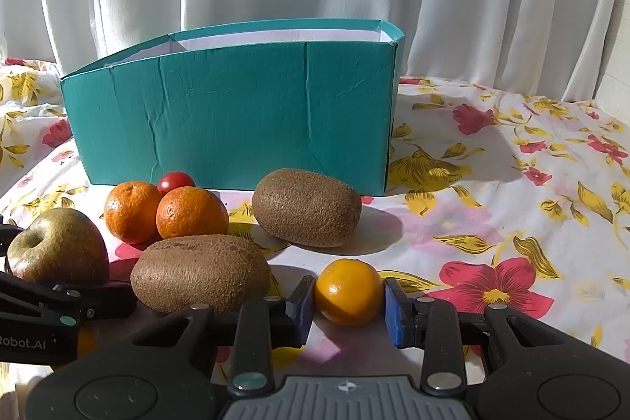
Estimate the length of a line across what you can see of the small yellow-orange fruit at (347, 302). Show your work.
Actual span ≈ 2.7 cm
Endpoints: (345, 326), (352, 259)
Span in pixels = √((352 − 345)² + (326 − 259)²) = 67 px
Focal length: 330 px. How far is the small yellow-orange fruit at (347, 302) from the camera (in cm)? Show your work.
Depth = focal length × actual span ÷ span in pixels = 330 × 2.7 ÷ 67 = 13.3 cm
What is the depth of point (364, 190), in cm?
23.2
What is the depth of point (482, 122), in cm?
35.7
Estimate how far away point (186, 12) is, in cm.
36.3
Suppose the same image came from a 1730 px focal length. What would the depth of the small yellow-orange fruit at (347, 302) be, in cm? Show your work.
Depth = focal length × actual span ÷ span in pixels = 1730 × 2.7 ÷ 67 = 69.7 cm
